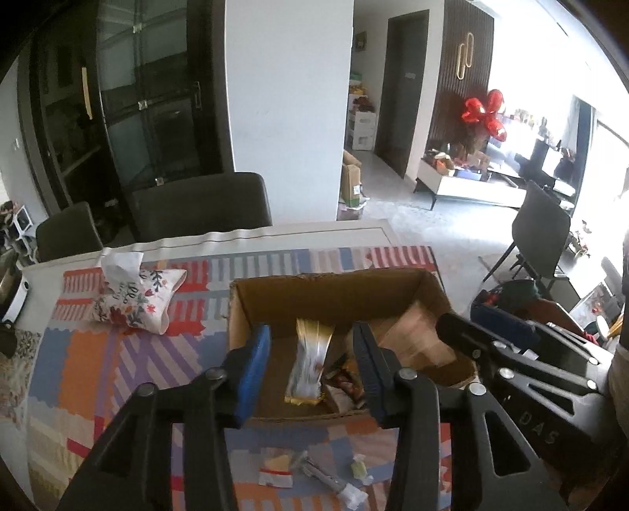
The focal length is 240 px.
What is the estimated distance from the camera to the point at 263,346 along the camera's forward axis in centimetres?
10.4

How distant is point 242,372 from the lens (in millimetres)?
80

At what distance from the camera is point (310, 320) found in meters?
0.319

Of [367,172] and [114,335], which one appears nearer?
[114,335]

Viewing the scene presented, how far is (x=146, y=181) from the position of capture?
1193 millimetres

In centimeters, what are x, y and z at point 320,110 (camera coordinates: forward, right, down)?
(102.4, 4.7, -78.0)

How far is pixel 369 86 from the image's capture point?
274.1cm

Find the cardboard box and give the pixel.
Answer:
(275, 293)

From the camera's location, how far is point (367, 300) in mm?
297

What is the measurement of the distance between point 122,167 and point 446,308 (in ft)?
5.552

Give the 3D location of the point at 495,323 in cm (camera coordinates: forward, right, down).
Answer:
(13.2, 13.1, 4.0)

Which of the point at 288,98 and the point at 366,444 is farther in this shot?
the point at 288,98

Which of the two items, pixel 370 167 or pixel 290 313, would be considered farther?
pixel 370 167

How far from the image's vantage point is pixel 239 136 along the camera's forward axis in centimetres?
104.4

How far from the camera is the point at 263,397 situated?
0.292 metres

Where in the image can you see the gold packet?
(309, 364)

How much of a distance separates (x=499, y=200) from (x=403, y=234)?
62.03 inches

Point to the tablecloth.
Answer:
(94, 354)

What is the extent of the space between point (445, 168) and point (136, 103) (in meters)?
2.306

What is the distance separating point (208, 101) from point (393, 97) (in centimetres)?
263.5
